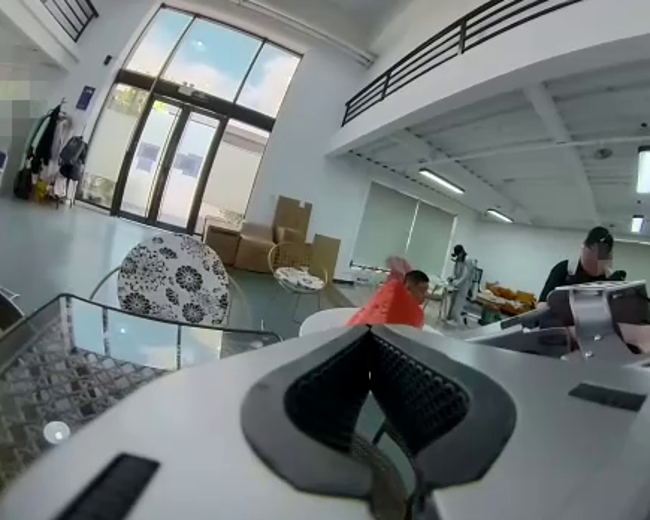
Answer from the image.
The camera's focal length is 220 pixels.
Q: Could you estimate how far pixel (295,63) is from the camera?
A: Approximately 351.3 cm.
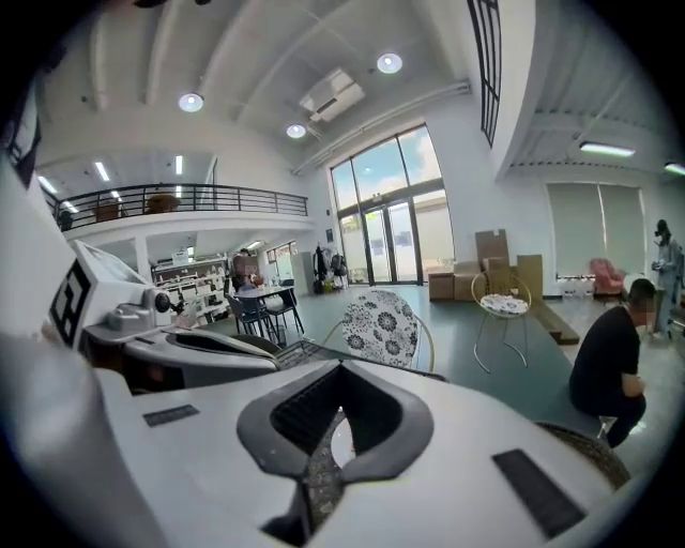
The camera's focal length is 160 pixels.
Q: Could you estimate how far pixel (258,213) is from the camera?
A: Approximately 379.1 cm.
